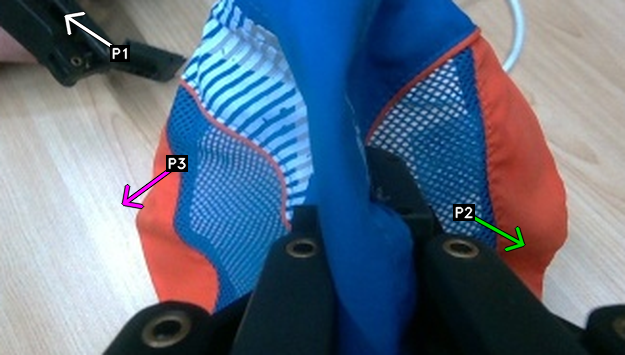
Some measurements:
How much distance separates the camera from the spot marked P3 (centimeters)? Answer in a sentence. From the viewpoint of this photo, the spot marked P3 is 25.5cm away.
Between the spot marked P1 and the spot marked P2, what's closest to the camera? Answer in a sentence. Looking at the spot marked P1 and the spot marked P2, the camera sits closer to the spot marked P2.
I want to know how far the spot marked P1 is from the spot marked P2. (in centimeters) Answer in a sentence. Measured point to point, the spot marked P1 and the spot marked P2 are 25.2cm apart.
